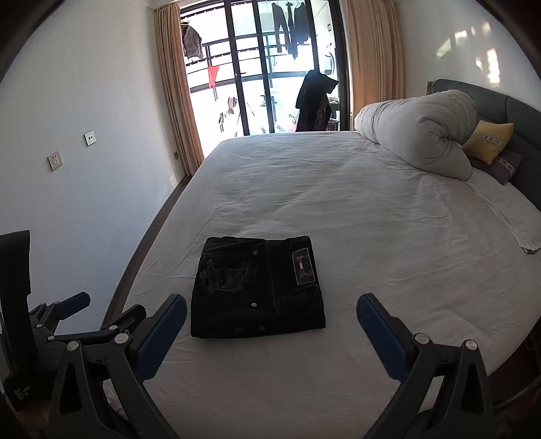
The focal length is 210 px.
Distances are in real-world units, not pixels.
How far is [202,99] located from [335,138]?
224.5 cm

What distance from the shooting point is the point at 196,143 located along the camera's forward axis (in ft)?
8.46

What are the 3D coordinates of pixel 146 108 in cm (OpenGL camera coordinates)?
(-133.1, 132.4, -162.5)

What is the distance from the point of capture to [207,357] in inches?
11.77

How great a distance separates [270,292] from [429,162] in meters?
0.93

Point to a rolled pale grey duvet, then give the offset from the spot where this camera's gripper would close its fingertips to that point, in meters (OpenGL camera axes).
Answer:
[419, 135], offset (0.664, 0.475, -0.560)

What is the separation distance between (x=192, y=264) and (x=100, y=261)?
116.5cm

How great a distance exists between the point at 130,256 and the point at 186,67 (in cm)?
273.1

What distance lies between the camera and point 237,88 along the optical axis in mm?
2456

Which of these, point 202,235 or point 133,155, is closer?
point 202,235

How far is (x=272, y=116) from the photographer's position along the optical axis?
2735 mm

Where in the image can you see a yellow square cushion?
(489, 142)

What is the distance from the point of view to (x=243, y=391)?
0.25 metres

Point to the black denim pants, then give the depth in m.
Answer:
(257,287), 0.399 m

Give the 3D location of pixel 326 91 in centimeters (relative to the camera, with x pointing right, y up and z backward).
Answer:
(58.9, 154.0, -183.7)

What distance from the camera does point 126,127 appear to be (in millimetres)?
1353

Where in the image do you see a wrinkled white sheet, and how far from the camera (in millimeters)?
(355, 209), 633 millimeters

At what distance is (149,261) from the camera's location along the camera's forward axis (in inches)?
19.42

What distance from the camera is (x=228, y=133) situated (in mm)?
2882

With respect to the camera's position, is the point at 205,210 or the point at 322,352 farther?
the point at 205,210

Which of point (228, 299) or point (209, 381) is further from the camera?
point (228, 299)
